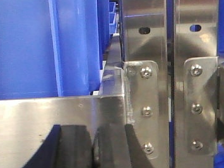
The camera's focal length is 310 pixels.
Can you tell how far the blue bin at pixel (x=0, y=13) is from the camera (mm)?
256 mm
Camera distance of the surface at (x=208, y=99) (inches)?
15.5 in
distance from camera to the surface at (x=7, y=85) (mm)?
272 mm
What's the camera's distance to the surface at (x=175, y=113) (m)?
0.403 m
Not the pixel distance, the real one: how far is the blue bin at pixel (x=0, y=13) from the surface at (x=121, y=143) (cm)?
20.1 cm
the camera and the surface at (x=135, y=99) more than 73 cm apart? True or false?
false
